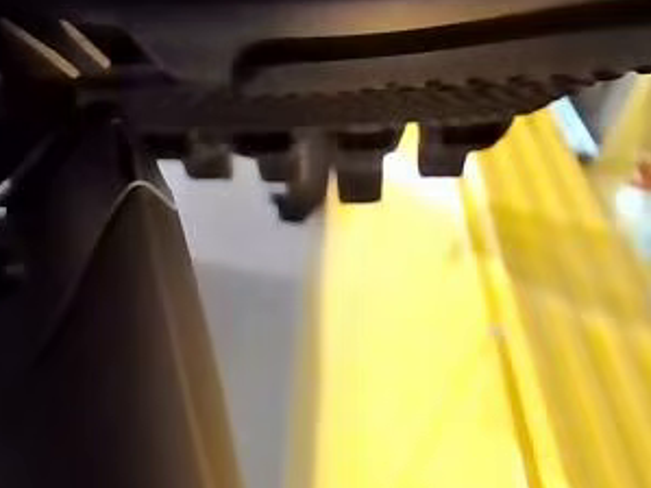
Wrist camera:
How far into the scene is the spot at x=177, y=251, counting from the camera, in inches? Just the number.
3.0
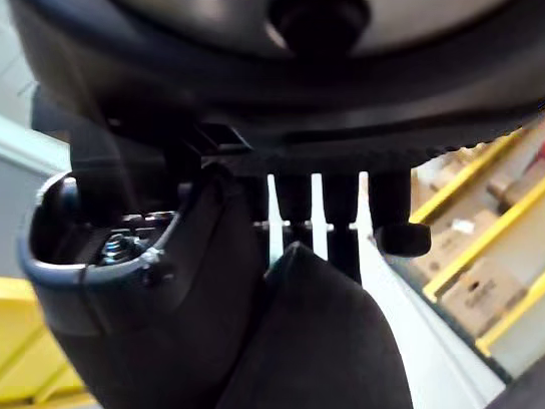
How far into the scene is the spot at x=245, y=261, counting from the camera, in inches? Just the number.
3.0
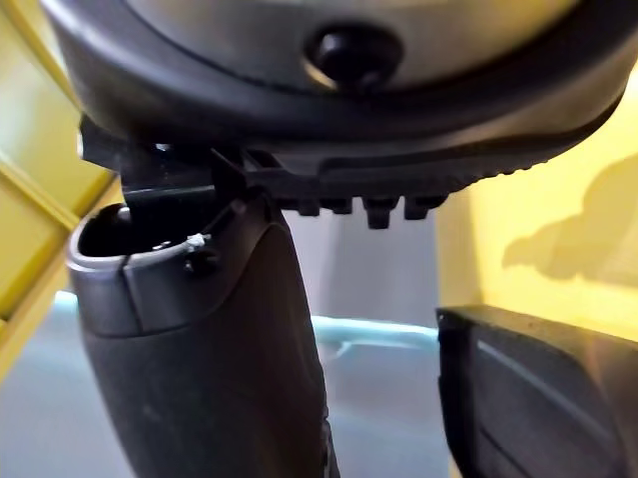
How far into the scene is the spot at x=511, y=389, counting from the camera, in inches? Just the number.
2.5
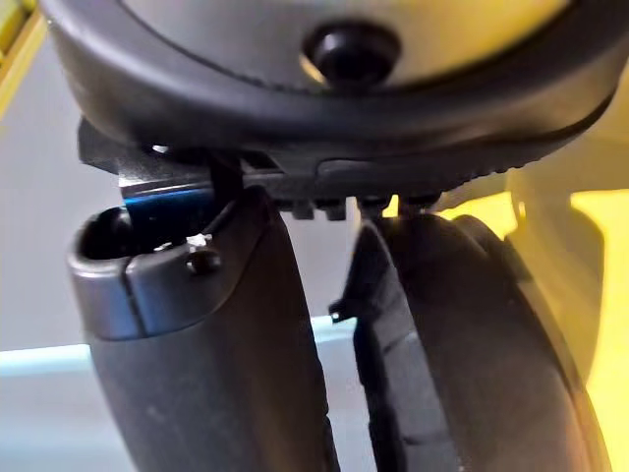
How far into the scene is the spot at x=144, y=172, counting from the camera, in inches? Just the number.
2.5
